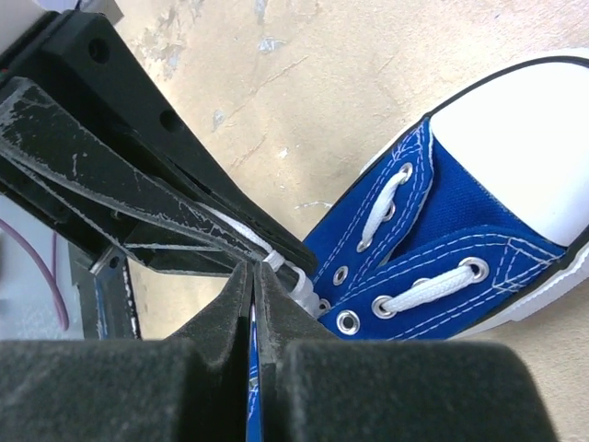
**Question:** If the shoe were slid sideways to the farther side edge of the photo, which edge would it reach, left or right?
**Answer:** Left

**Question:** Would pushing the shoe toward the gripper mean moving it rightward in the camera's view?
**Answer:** No

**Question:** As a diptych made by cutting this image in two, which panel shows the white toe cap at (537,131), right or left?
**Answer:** Right

